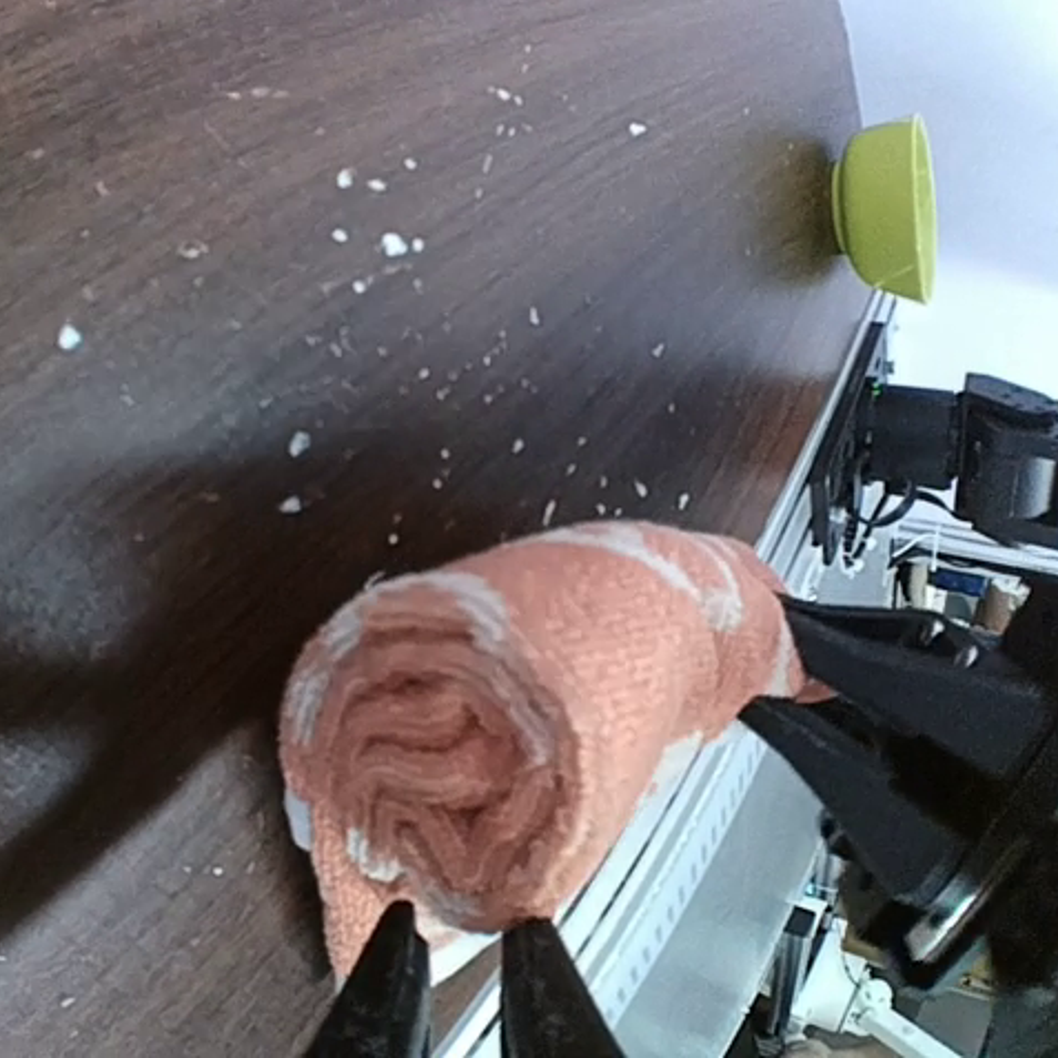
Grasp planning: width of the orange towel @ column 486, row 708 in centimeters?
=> 4.8
